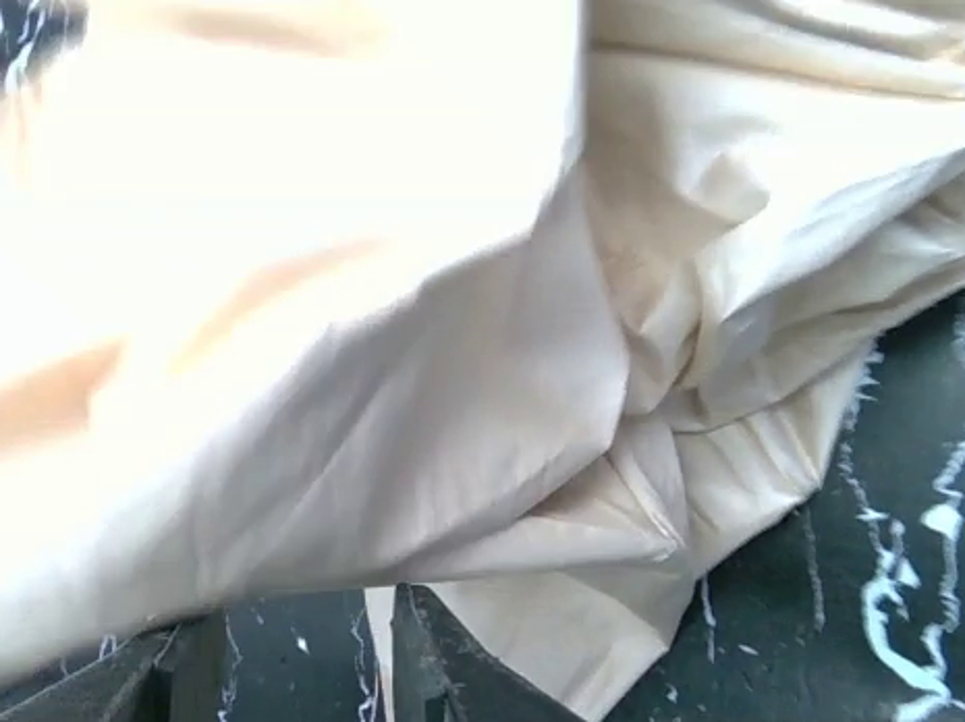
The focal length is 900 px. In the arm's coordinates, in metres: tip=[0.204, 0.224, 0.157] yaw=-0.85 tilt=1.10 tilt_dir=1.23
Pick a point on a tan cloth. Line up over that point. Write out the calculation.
Tan cloth: at (389, 291)
Spot straight below the gripper: (302, 605)
Gap right in the picture ≈ 0.029 m
Gap up in the picture ≈ 0.045 m
Picture right, in the arm's axes = (cos(yaw), sin(yaw)) = (cos(-0.85), sin(-0.85)) = (0.660, -0.751)
Picture up, in the arm's axes = (-sin(yaw), cos(yaw)) = (0.751, 0.660)
Move = gap right * picture right + gap up * picture up = 0.029 * (0.660, -0.751) + 0.045 * (0.751, 0.660) = (0.053, 0.008) m
Goal = tip + move = (0.204, 0.224) + (0.053, 0.008) = (0.257, 0.232) m
Length of the move = sqrt(0.053^2 + 0.008^2) = 0.054 m
Lined up already (within 0.02 m)? 0.054 >= 0.02, so no
